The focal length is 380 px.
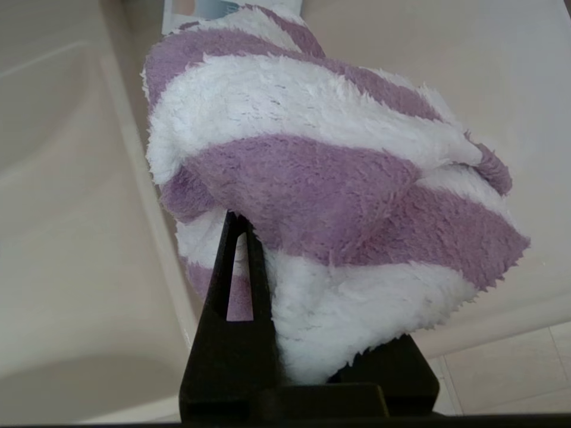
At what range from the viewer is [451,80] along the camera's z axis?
34.3 cm

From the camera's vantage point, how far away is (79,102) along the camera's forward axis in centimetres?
31.4

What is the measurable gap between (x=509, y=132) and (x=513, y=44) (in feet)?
0.246

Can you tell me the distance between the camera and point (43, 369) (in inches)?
15.91

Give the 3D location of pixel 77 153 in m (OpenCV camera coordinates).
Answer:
(-0.207, -0.060, 0.362)

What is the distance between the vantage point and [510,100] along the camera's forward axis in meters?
0.339

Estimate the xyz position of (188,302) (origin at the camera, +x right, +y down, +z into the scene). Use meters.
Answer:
(-0.079, 0.072, 0.306)

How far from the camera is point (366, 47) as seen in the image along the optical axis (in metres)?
0.348

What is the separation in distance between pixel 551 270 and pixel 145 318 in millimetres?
370

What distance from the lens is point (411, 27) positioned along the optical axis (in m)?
0.346

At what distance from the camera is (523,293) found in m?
0.332

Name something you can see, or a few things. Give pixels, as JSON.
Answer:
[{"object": "towel", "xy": [322, 178]}]

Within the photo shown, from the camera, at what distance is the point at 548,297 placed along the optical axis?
33.1 centimetres

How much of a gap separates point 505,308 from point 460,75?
0.659 ft

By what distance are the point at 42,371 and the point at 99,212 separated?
19.5 cm
